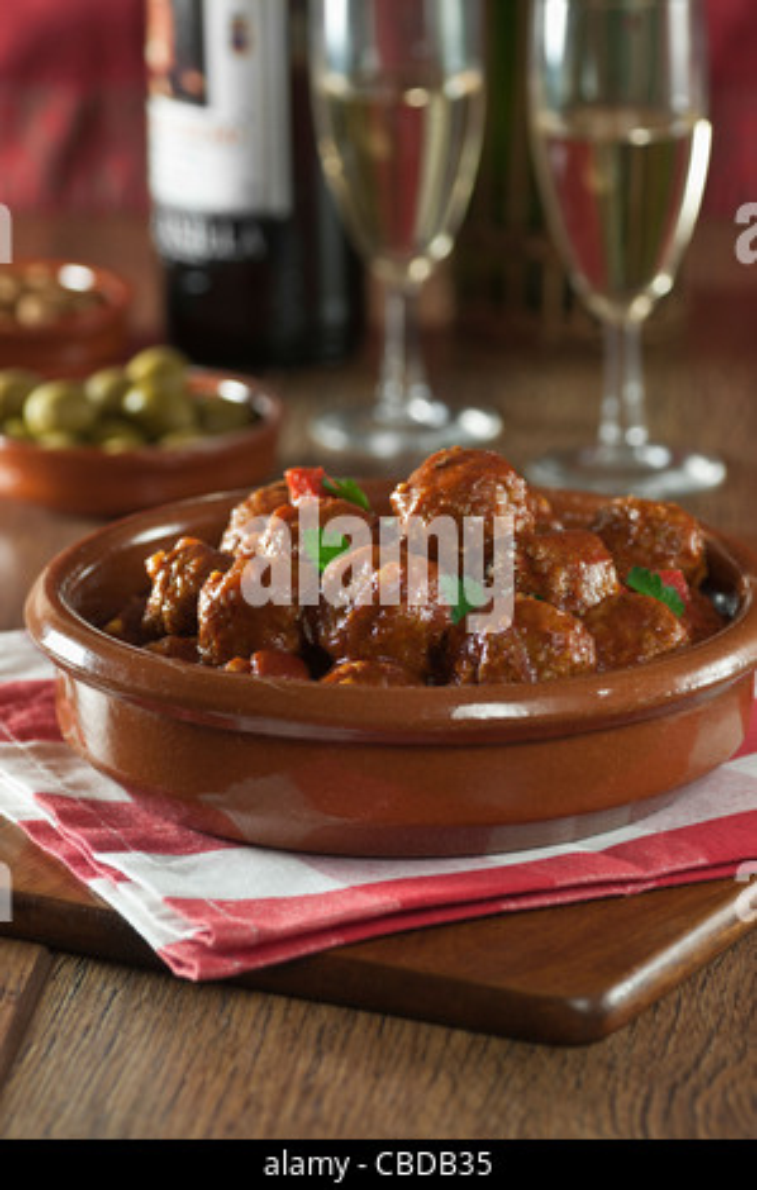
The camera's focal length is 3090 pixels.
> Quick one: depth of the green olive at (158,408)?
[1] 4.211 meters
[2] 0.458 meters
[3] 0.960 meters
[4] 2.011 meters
[3] 0.960 meters
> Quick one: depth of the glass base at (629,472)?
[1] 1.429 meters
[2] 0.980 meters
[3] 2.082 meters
[2] 0.980 meters
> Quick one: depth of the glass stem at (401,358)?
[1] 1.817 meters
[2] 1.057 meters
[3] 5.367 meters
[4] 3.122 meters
[2] 1.057 meters
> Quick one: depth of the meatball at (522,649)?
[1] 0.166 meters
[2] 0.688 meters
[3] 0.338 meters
[2] 0.688 meters
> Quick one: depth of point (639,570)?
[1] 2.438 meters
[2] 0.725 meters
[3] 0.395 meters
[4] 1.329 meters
[2] 0.725 meters
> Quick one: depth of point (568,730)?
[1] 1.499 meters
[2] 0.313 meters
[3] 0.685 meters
[3] 0.685 meters
